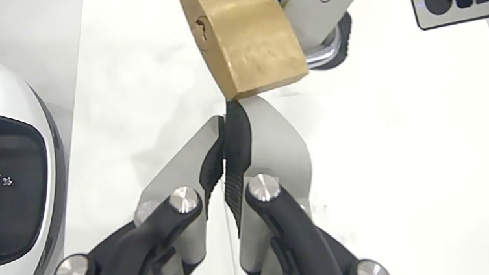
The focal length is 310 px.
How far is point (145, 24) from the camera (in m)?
0.35
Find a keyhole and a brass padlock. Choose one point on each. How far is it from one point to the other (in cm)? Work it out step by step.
Keyhole: at (201, 27), depth ≈ 11.1 cm
Brass padlock: at (243, 34), depth ≈ 10.7 cm
Difference across the image ≈ 1.5 cm
Depth difference = 11.1 − 10.7 = 0.4 cm
Total distance = √(difference across the image² + depth difference²) = √(1.5² + 0.4²) = 1.6 cm
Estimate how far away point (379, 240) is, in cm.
31.4
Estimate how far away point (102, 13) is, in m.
0.34
